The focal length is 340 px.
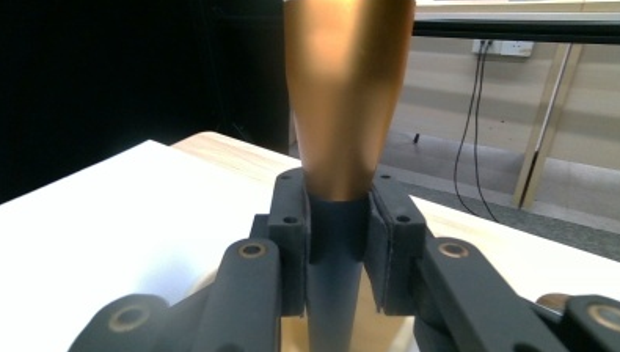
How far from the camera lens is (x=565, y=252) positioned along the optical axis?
0.302 meters

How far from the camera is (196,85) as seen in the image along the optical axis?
4.909 feet

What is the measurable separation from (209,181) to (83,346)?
1.207 feet

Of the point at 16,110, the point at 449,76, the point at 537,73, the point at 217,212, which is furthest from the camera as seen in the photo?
the point at 449,76

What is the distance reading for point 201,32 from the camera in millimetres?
1369

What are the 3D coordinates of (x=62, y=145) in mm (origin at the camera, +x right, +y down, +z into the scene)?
(-833, -103, 1122)

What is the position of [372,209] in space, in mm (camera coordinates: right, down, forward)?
(16, 9, 87)

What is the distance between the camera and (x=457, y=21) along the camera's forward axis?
83.3cm

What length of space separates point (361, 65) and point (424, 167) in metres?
1.679

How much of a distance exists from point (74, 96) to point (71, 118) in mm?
74

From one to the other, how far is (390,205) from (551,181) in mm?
1671

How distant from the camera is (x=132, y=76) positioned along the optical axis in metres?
1.246

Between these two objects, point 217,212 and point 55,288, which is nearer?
point 55,288

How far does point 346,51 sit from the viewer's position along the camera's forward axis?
6.7 cm

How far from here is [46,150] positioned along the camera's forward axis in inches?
42.87

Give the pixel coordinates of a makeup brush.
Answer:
(347,98)

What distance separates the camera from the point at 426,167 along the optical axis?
5.434 ft

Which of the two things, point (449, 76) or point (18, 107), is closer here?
point (18, 107)
